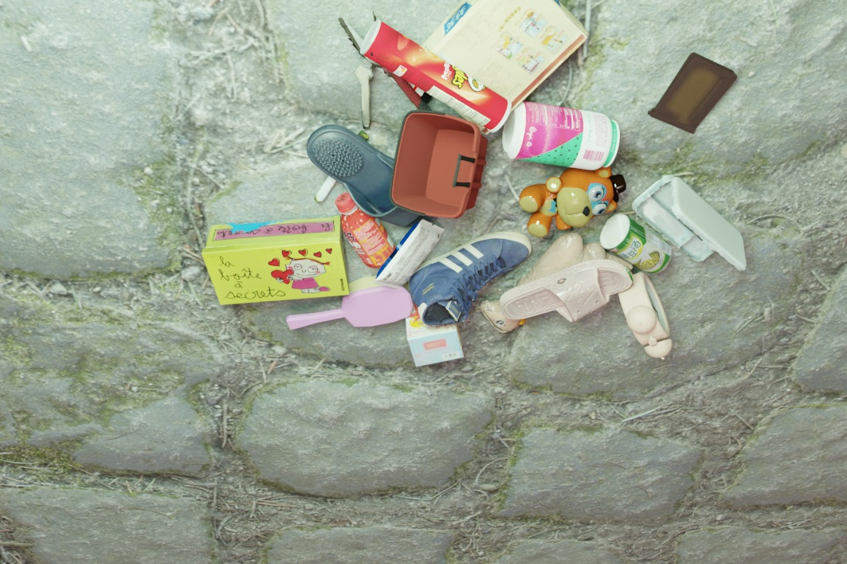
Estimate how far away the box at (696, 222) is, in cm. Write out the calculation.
Edge pixels: (649, 186), (742, 270)
Physical size ≈ 22.1 cm
Size in the image = √((742 − 649)² + (270 − 186)²) = 125 px
Focal length ≈ 730 px
Distance from the camera = focal length × physical size / size in the image = 730 × 22.1 / 125 = 129.1 cm
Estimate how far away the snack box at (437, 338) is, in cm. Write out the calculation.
Edge pixels: (406, 337), (460, 337)
Physical size ≈ 10.0 cm
Size in the image = 460 − 406 = 54 px
Distance from the camera = focal length × physical size / size in the image = 730 × 10.0 / 54 = 135.2 cm
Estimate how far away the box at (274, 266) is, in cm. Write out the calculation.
Edge pixels: (205, 266), (344, 255)
Physical size ≈ 23.3 cm
Size in the image = √((344 − 205)² + (266 − 255)²) = 139 px
Distance from the camera = focal length × physical size / size in the image = 730 × 23.3 / 139 = 122.4 cm
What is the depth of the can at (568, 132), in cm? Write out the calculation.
Edge pixels: (502, 128), (618, 146)
Physical size ≈ 18.1 cm
Size in the image = √((618 − 502)² + (146 − 128)²) = 117 px
Distance from the camera = focal length × physical size / size in the image = 730 × 18.1 / 117 = 112.9 cm
